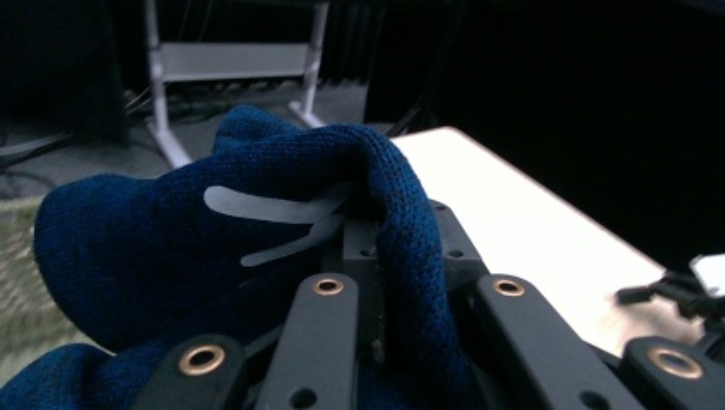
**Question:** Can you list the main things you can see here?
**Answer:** Blue knitted fabric, black gripper, pale tabletop, white metal frame, cables

**Question:** How far do you reckon the blue knit at pixel (173,231) is from the point at (419,354)?
**Answer:** 9.1 centimeters

**Question:** need distance the point at (188,245) to the point at (510,185)
**Answer:** Best guess: 65.3 centimeters.

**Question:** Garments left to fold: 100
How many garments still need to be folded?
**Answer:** There are 100 garments left to fold.

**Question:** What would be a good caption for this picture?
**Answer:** A black robotic gripper pinches a piece of dark blue knitted fabric beside a pale tabletop.

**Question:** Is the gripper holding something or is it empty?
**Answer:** Holding something

